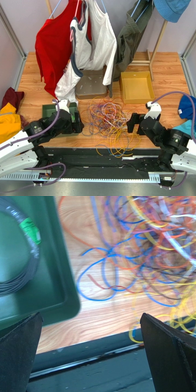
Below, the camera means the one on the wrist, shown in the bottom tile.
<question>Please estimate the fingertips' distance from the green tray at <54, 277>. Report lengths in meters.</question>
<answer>~0.115m</answer>
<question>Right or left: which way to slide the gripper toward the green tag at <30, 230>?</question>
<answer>left</answer>
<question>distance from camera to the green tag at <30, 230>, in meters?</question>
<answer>~0.210m</answer>
